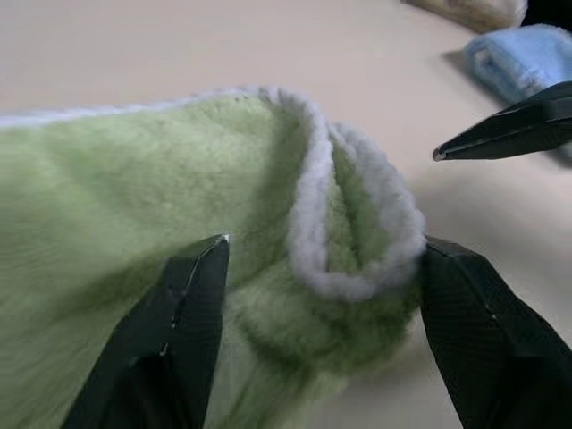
Which lies at the greater depth: the point at x=464, y=414 or the point at x=502, y=100?
the point at x=502, y=100
Which one is closer to the lens, the point at x=138, y=143 or the point at x=285, y=298, in this image?
the point at x=285, y=298
What's the as-the-crow-flies distance from the point at x=138, y=143 to the point at x=70, y=177 (millimetres)?
23 millimetres
Camera distance of the point at x=307, y=392 (millimetres)?
88 millimetres
How far from the camera would you say the point at x=70, y=177 is (millimetres)?
105 millimetres
How far is the point at x=502, y=100 to the point at x=521, y=121 (millimetres)?
289 millimetres
The point at x=521, y=121 — depth (millimetres)?
114 millimetres
